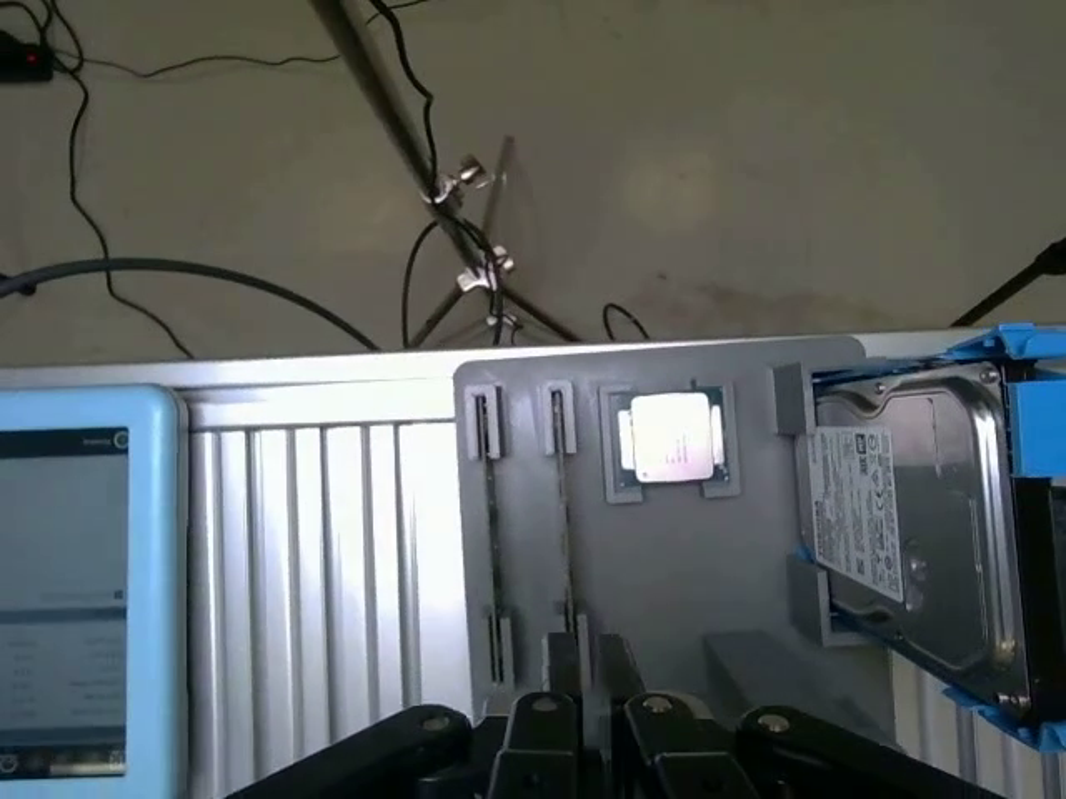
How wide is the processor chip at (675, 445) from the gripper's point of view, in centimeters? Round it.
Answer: 5 centimeters
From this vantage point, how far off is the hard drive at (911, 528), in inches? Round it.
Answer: 9 inches
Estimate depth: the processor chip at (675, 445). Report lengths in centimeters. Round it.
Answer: 32 centimeters
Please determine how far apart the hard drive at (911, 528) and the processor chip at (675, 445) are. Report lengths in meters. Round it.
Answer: 0.12 meters
